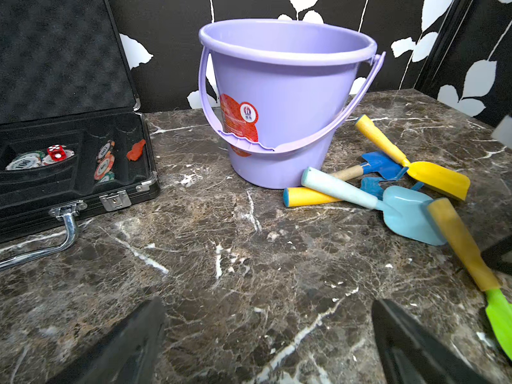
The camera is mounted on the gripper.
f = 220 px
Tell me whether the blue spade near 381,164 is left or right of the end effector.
Right

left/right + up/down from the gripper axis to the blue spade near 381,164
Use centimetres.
19.9 cm right; 4.9 cm down

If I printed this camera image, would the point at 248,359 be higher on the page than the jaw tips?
No

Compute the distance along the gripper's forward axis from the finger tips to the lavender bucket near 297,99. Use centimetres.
17.4 cm

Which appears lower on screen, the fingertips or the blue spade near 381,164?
The fingertips

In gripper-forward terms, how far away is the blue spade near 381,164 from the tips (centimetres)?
28.4 cm

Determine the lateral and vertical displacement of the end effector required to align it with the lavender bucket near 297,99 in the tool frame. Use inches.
1.3 in right; 2.4 in up

